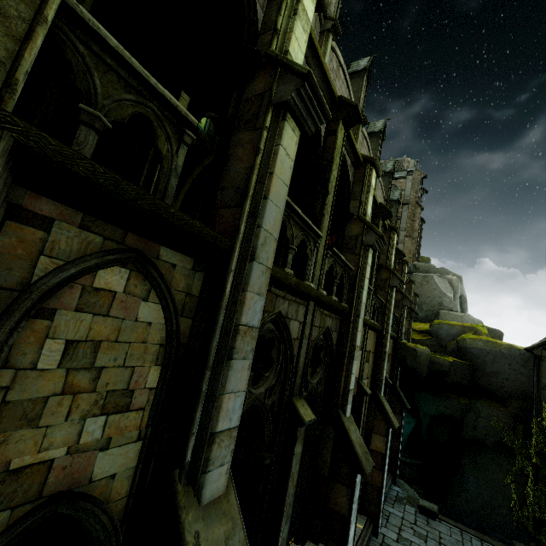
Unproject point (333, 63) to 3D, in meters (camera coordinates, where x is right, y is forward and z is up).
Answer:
(3.21, 14.55, 11.17)

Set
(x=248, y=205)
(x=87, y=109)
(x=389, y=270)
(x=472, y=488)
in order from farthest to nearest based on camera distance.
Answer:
(x=472, y=488) → (x=389, y=270) → (x=248, y=205) → (x=87, y=109)

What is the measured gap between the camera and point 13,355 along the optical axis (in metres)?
2.12

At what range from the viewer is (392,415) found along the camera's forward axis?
12797 mm

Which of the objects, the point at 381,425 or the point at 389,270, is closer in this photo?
the point at 381,425

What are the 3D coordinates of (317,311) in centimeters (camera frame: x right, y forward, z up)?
(115, 704, -100)

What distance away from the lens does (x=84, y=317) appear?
8.29ft

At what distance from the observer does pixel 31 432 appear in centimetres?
226

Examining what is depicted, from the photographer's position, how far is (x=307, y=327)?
6520 millimetres

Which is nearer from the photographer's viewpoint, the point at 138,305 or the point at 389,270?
the point at 138,305

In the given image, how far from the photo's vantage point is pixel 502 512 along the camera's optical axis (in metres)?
15.7

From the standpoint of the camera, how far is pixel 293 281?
546 centimetres

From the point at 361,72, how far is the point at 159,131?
20617 millimetres

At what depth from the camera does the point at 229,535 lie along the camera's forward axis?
3275 millimetres

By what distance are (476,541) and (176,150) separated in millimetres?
20038

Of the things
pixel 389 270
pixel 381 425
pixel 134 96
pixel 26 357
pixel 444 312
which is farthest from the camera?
pixel 444 312

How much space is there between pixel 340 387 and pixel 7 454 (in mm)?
7478

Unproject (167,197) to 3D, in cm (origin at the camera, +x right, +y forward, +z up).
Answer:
(-125, 324, 90)

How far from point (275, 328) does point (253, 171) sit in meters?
3.07

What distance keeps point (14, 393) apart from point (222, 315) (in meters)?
1.98

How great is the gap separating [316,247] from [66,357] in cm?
520

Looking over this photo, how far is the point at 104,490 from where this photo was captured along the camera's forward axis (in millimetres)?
2783

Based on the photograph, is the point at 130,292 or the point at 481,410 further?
the point at 481,410
